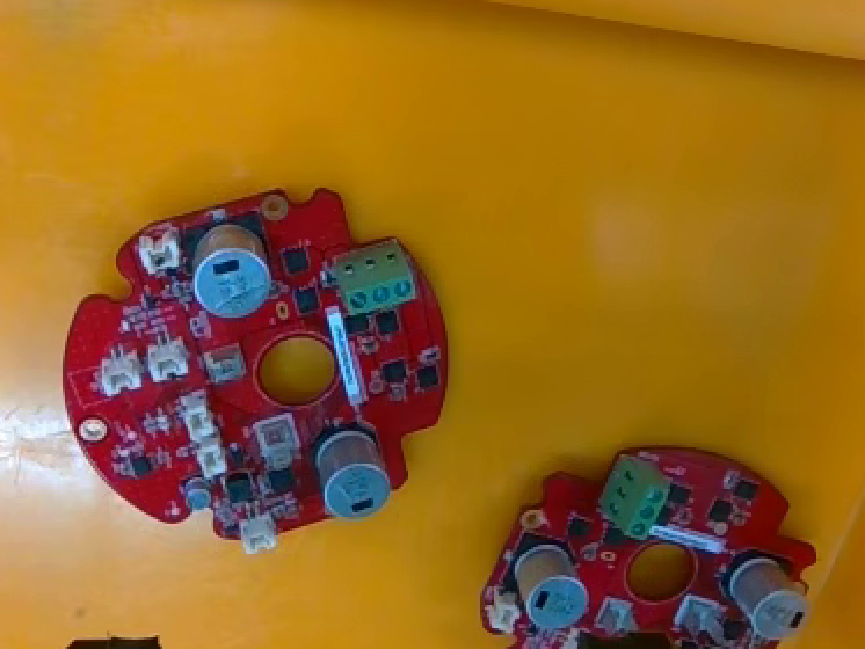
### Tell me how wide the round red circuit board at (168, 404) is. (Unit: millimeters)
About 90 mm.

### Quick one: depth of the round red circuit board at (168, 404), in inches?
8.5 in.

